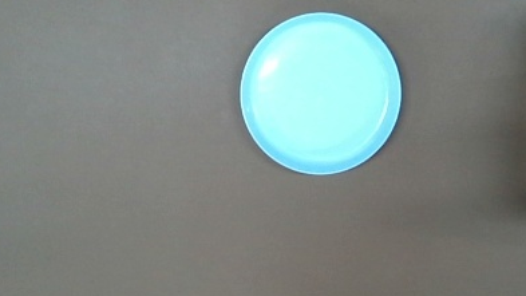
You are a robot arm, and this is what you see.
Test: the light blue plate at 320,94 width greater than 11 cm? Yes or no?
Yes
